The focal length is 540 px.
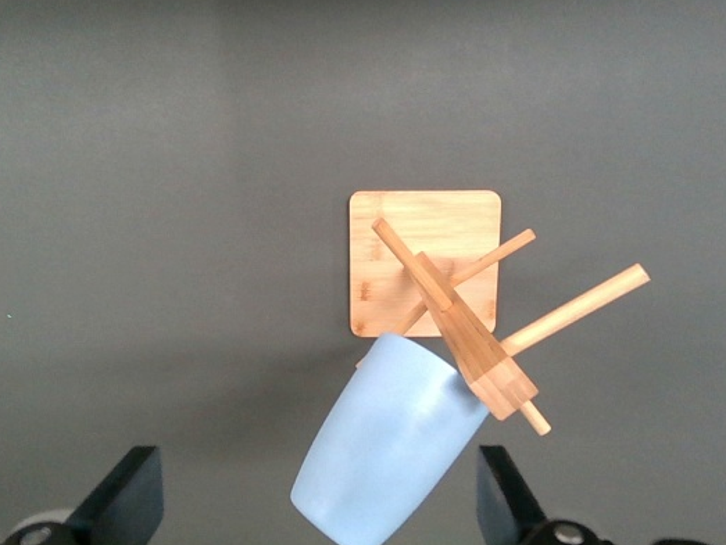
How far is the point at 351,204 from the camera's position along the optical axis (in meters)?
0.571

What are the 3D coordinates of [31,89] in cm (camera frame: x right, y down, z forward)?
(-35.0, -19.3, 55.0)

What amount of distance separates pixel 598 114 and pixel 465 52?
0.512 ft

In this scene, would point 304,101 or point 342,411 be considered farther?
point 304,101

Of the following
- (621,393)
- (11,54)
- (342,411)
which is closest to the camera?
(342,411)

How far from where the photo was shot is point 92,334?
600mm

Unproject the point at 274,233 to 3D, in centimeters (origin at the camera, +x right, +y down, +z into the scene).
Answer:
(-9.8, -4.2, 58.6)

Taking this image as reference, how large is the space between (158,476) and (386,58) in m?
0.500

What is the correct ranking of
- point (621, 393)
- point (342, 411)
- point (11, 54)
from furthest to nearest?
1. point (621, 393)
2. point (11, 54)
3. point (342, 411)

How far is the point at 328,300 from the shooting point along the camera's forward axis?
0.601 meters

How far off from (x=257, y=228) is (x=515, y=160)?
0.942 ft

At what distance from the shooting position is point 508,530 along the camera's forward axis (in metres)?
0.118

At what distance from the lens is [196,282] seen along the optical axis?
0.593 metres

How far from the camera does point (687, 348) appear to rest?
625 millimetres

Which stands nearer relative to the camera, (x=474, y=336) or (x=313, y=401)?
(x=474, y=336)

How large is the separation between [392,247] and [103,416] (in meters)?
0.462

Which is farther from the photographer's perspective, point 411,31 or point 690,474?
point 690,474

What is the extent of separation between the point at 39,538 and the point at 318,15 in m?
0.545

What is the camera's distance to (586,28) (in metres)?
0.557

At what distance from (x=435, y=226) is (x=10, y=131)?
0.466 m

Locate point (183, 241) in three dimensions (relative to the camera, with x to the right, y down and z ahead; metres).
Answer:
(-0.197, -0.034, 0.584)

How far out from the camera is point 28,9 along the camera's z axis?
536 mm

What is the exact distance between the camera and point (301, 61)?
554mm
